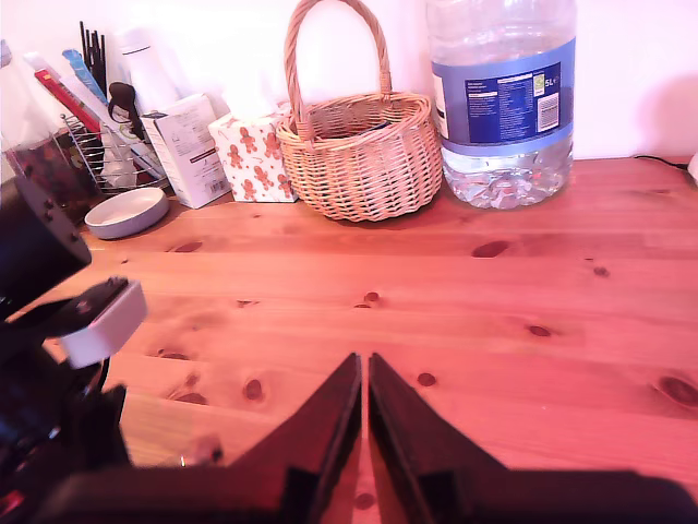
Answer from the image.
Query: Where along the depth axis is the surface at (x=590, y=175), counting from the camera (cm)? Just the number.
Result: 63.4
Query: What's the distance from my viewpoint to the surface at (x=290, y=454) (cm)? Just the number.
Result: 8.1
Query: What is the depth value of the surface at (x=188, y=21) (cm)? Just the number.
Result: 73.6
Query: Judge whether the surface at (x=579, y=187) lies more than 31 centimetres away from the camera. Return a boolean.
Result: True
